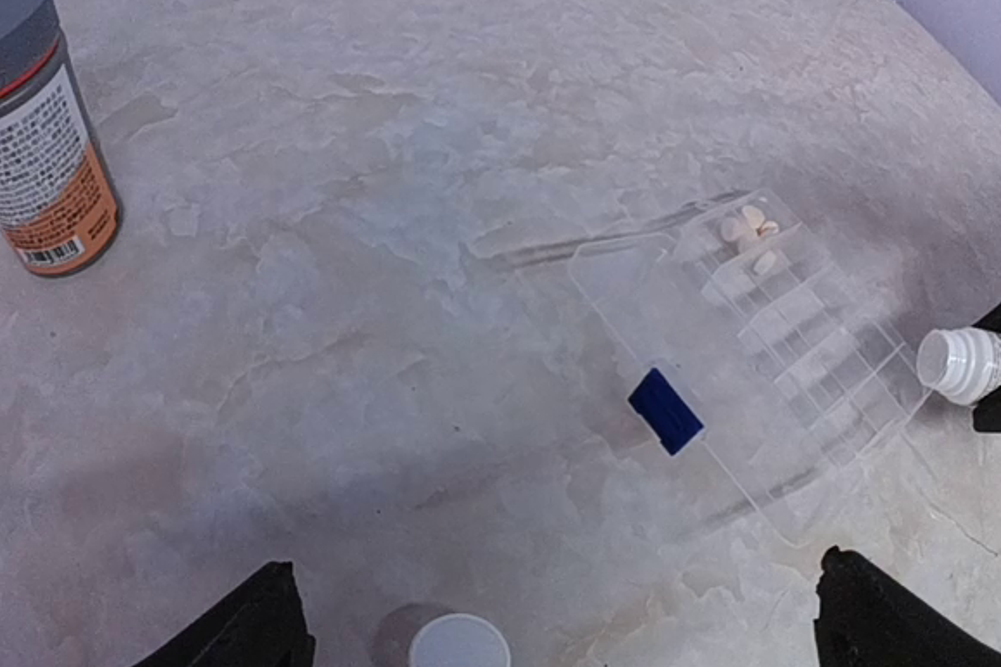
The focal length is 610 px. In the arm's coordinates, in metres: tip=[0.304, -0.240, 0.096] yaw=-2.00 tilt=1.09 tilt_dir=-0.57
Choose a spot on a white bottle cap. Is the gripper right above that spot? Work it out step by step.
White bottle cap: pixel (460, 662)
Where the gripper would land: (485, 632)
Offset right in the image ≈ -0.008 m
Offset up in the image ≈ -0.009 m
Image right, in the arm's axes = (cos(yaw), sin(yaw)) = (cos(-2.00), sin(-2.00)) = (-0.416, -0.909)
Image up, in the arm's axes = (-sin(yaw), cos(yaw)) = (0.909, -0.416)
Move = offset right × image right + offset up × image up = -0.008 × (-0.416, -0.909) + (-0.009) × (0.909, -0.416) = (-0.005, 0.011) m
Target = tip + move = (0.304, -0.240) + (-0.005, 0.011) = (0.299, -0.229) m
Distance to move = √((-0.005)² + 0.011²) = 0.012 m
Lined up (within 0.02 m)? 0.012 < 0.02, so yes
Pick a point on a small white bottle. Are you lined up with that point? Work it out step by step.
Small white bottle: pixel (969, 363)
Where the gripper would land: (485, 632)
Offset right in the image ≈ 0.187 m
Offset up in the image ≈ 0.084 m
Image right, in the arm's axes = (cos(yaw), sin(yaw)) = (cos(-2.00), sin(-2.00)) = (-0.416, -0.909)
Image up, in the arm's axes = (-sin(yaw), cos(yaw)) = (0.909, -0.416)
Move = offset right × image right + offset up × image up = 0.187 × (-0.416, -0.909) + 0.084 × (0.909, -0.416) = (-0.001, -0.205) m
Target = tip + move = (0.304, -0.240) + (-0.001, -0.205) = (0.303, -0.445) m
Distance to move = √((-0.001)² + (-0.205)²) = 0.205 m
Lined up (within 0.02 m)? 0.205 ≥ 0.02, so no
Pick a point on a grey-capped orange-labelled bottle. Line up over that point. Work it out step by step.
Grey-capped orange-labelled bottle: pixel (57, 201)
Where the gripper would land: (485, 632)
Offset right in the image ≈ -0.163 m
Offset up in the image ≈ 0.109 m
Image right, in the arm's axes = (cos(yaw), sin(yaw)) = (cos(-2.00), sin(-2.00)) = (-0.416, -0.909)
Image up, in the arm's axes = (-sin(yaw), cos(yaw)) = (0.909, -0.416)
Move = offset right × image right + offset up × image up = -0.163 × (-0.416, -0.909) + 0.109 × (0.909, -0.416) = (0.167, 0.103) m
Target = tip + move = (0.304, -0.240) + (0.167, 0.103) = (0.471, -0.137) m
Distance to move = √(0.167² + 0.103²) = 0.196 m
Lined up already (within 0.02 m)? 0.196 ≥ 0.02, so no
